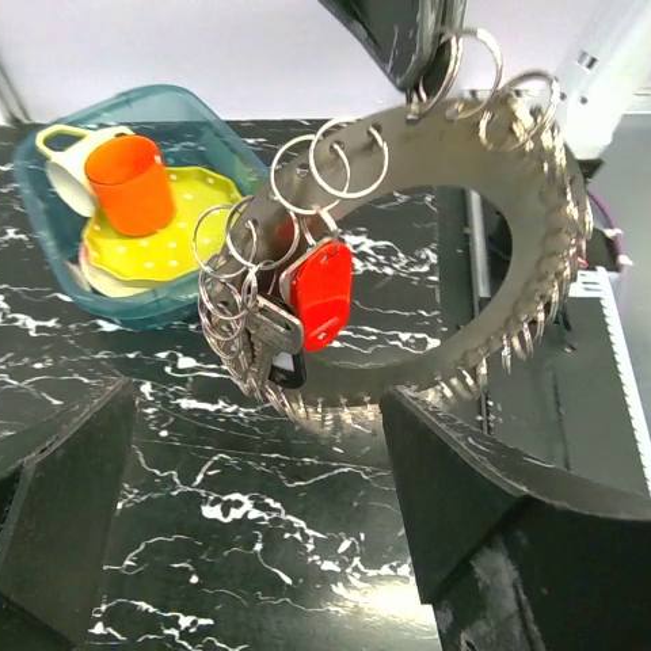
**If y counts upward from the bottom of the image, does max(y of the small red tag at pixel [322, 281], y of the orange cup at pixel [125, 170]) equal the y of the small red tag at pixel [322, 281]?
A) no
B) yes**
A)

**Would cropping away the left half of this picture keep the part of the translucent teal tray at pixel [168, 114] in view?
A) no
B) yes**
A)

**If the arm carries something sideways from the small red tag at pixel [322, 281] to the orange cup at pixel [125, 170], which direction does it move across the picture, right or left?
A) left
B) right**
A)

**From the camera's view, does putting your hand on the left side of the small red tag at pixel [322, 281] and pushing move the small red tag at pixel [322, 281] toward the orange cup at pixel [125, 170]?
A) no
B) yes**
A)

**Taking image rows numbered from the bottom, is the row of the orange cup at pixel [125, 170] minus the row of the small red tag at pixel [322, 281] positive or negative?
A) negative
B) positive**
B)

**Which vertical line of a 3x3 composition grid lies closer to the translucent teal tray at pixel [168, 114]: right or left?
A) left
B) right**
A)

